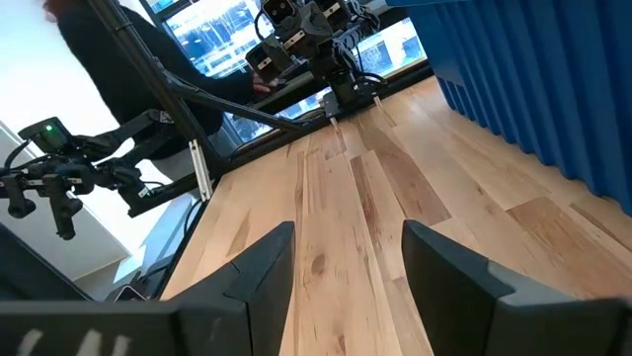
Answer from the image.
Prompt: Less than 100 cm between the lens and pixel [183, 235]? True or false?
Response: true

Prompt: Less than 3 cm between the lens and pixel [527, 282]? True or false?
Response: false

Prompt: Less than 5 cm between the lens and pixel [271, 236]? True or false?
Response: false

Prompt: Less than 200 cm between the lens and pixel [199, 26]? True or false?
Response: false

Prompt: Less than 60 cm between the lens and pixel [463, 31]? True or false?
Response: true

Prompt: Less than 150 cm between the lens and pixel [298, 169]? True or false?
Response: true

